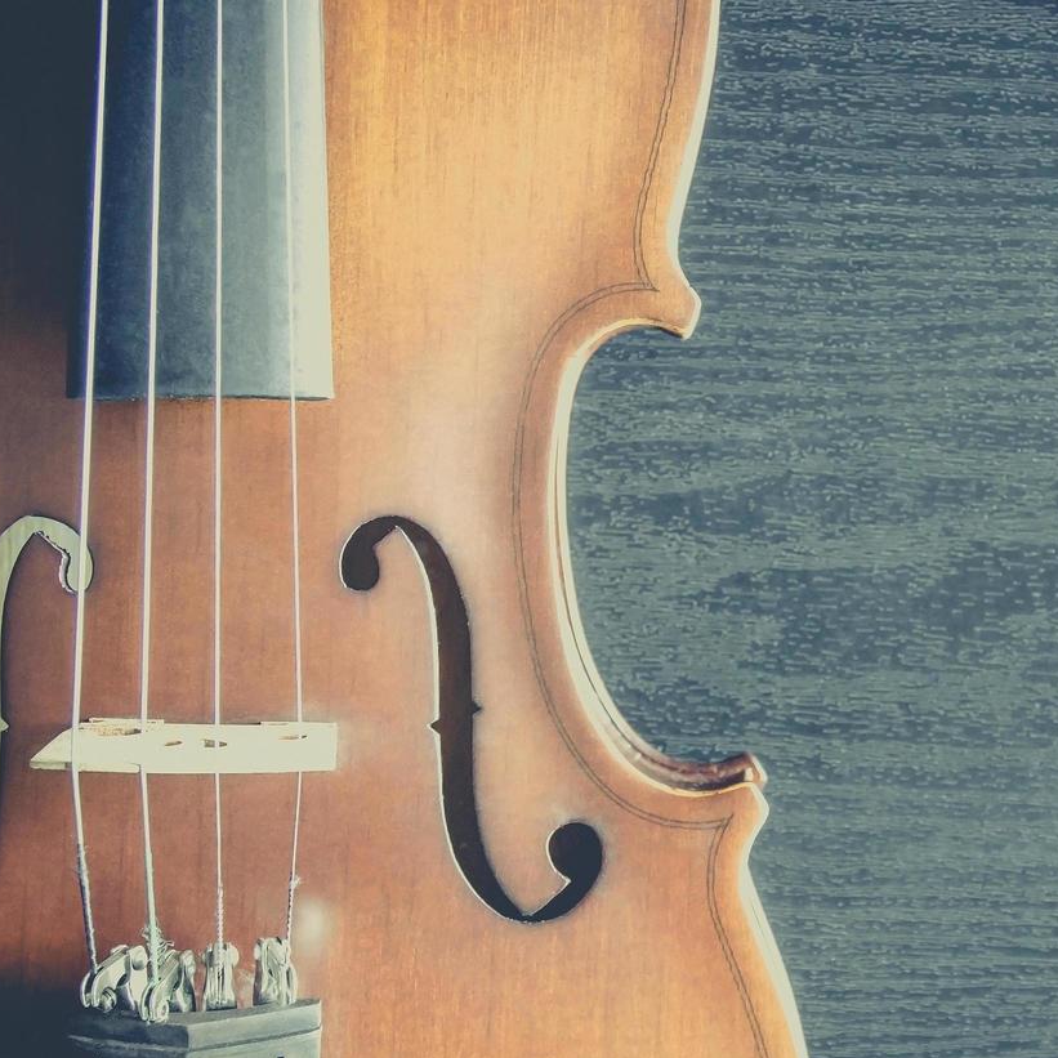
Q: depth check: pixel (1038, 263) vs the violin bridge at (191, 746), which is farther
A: pixel (1038, 263)
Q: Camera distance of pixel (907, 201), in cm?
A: 32.7cm
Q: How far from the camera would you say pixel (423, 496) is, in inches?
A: 10.1in
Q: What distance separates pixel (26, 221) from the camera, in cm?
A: 26.0cm
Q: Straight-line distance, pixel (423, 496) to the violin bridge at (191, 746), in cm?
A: 4.9cm
